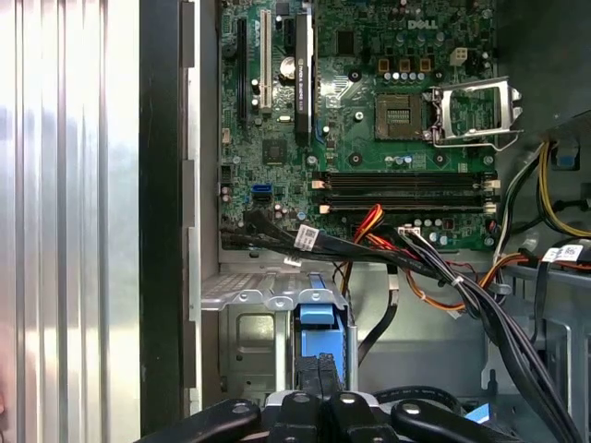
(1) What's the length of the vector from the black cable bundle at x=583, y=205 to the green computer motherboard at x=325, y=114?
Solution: 25cm.
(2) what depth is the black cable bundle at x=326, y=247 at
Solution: 25cm.
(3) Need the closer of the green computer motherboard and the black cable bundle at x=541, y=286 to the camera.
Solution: The black cable bundle.
